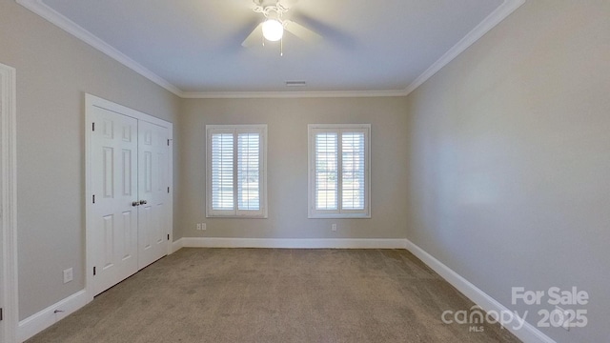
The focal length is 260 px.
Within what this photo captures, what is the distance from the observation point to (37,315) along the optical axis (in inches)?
86.4

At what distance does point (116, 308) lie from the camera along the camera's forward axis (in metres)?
2.59

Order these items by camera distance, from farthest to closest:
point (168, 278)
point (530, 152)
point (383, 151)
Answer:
point (383, 151), point (168, 278), point (530, 152)

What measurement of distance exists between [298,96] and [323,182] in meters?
1.56

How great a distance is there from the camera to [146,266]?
3682 mm

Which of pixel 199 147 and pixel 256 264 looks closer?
pixel 256 264

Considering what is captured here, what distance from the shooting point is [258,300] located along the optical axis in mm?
2742

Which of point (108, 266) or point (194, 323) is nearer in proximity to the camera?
point (194, 323)

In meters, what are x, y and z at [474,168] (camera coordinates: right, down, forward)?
(1.75, -0.03, 2.71)

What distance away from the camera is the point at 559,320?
179 cm

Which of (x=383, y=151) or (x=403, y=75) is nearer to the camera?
(x=403, y=75)

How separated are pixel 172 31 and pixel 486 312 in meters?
4.05

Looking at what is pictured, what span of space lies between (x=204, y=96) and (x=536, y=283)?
4908mm

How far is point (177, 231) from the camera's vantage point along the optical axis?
4.52 meters

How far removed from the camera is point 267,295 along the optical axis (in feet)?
9.34

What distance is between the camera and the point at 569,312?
1.72 m

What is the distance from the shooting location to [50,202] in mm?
2295

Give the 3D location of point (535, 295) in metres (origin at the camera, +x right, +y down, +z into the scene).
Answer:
(1.73, 0.94, 1.97)

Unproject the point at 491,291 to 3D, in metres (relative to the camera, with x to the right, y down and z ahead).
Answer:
(1.73, 1.11, 2.42)

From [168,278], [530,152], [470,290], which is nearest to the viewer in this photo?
[530,152]

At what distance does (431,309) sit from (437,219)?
130cm

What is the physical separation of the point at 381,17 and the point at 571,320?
8.75 feet

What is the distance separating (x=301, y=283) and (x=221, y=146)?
272cm
